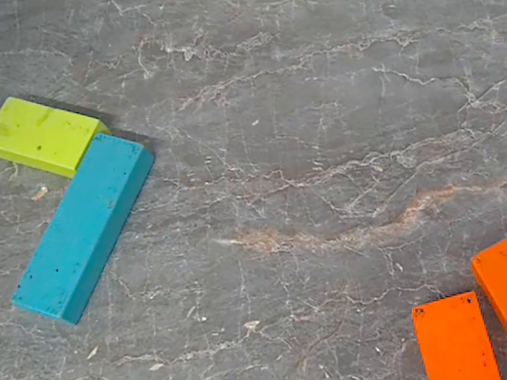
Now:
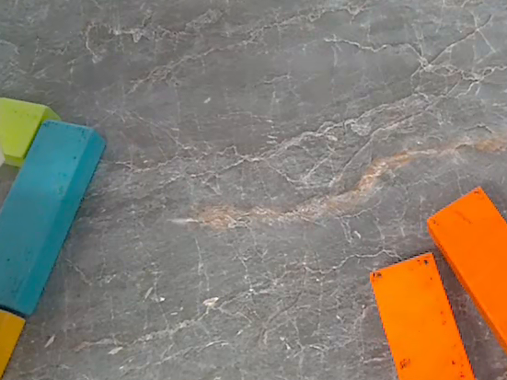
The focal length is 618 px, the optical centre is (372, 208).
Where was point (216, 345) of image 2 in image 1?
[256, 369]
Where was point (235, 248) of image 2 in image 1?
[277, 273]
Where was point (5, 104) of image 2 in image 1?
[58, 115]
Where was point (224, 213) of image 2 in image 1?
[268, 237]
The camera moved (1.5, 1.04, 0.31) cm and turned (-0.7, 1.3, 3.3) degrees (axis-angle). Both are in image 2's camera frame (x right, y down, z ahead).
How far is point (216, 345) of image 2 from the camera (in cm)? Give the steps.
Same point in image 1: (256, 369)
Lens distortion: small, but non-square pixels can throw off triangulation
Estimated depth ≈ 28.1 cm
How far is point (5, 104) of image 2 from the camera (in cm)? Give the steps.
Same point in image 1: (58, 115)
Lens distortion: small, but non-square pixels can throw off triangulation
Estimated depth ≈ 33.2 cm
